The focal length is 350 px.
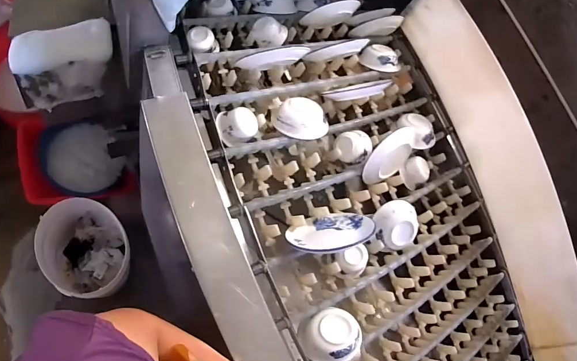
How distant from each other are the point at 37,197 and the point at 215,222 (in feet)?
2.90

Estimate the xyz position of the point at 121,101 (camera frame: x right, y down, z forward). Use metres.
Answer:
(-0.575, -0.255, 1.092)

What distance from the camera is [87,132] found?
47.89 inches

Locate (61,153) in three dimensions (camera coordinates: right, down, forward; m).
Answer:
(-0.843, -0.067, 1.118)

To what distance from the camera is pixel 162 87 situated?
56.0 centimetres

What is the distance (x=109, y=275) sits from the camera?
1051 millimetres

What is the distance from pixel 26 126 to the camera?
1047mm

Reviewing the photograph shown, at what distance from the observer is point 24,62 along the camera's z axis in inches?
23.98

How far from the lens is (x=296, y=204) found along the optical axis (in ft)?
2.25

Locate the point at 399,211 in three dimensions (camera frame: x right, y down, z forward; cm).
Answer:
(21.4, 6.5, 66.3)

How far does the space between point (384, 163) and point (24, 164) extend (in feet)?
3.85

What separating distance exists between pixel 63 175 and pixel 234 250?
933mm

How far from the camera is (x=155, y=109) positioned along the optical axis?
0.54 m

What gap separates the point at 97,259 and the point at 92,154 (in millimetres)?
400

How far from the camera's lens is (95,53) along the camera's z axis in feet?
2.24

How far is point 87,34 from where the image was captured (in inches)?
26.00

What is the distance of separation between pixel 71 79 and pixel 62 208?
431 millimetres
